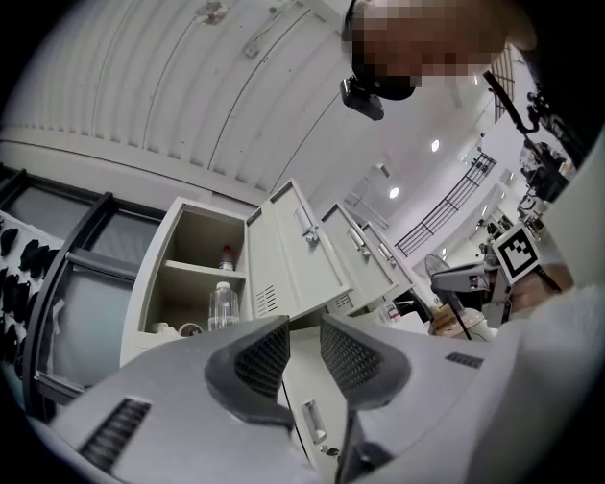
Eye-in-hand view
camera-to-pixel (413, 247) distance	219 inches
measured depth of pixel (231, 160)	50 inches
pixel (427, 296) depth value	182 inches
